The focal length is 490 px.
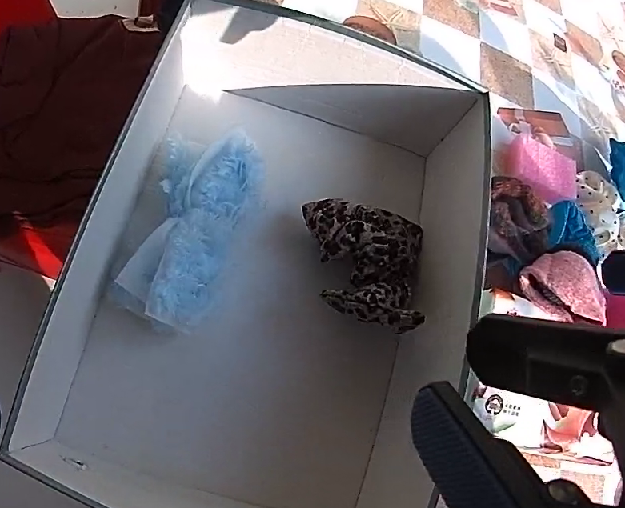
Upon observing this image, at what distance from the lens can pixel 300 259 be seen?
1.101 ft

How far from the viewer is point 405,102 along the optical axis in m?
0.336

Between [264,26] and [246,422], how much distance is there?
0.827 feet

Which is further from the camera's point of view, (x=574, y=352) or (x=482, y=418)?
(x=482, y=418)

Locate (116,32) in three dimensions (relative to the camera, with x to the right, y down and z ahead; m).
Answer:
(-0.267, -0.320, 0.611)

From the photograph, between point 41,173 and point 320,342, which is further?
point 41,173

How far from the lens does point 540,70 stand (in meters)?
0.469

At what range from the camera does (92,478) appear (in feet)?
0.697

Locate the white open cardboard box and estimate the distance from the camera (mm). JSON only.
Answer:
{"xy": [450, 214], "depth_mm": 318}

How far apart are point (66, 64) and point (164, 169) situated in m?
0.413

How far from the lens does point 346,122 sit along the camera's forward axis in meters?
0.370

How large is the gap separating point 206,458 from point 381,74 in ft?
0.895

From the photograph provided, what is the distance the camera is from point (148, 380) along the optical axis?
285 mm

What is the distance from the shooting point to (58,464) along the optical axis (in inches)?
8.02

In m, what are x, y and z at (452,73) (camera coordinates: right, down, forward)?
(0.096, -0.115, 0.298)

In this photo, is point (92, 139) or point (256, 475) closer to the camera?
point (256, 475)

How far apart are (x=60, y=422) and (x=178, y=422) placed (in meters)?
0.074

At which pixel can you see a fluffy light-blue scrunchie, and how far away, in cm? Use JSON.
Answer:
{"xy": [194, 230], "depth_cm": 28.4}

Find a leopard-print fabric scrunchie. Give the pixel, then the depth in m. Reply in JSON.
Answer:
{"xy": [370, 262], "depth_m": 0.299}

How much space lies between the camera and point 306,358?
1.040 feet
